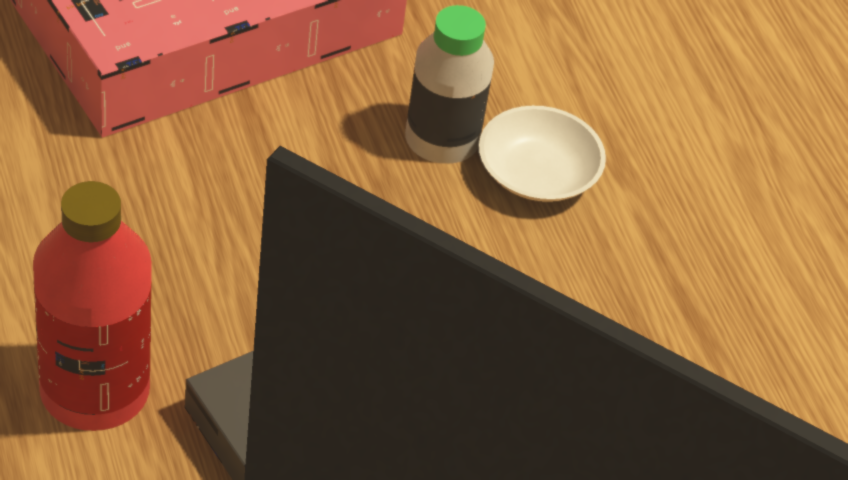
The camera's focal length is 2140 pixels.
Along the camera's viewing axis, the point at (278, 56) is 53.3 inches out.
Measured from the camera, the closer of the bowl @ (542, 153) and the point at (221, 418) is the point at (221, 418).
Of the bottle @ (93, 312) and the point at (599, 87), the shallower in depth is the bottle @ (93, 312).
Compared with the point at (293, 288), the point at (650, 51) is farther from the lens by 25.9 inches.
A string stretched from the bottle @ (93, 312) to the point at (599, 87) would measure 17.0 inches.
